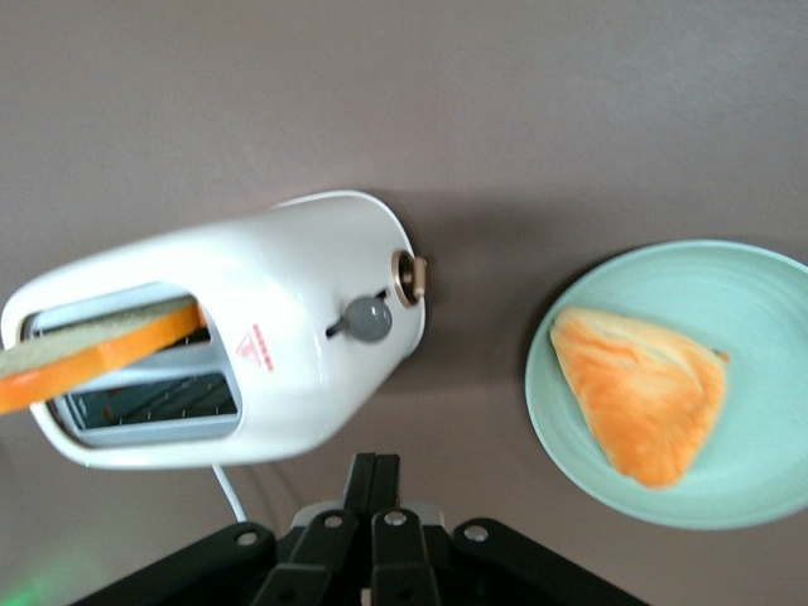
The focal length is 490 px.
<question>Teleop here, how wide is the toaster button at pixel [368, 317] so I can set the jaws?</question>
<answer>1.1 in</answer>
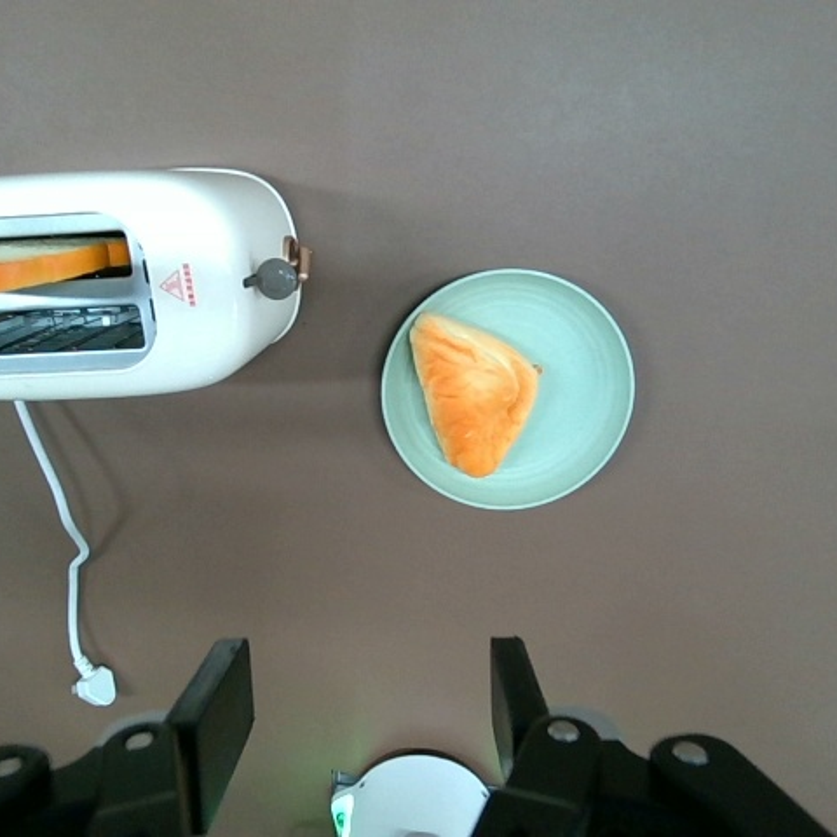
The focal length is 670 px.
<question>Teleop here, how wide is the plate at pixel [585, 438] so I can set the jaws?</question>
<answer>8.0 in</answer>
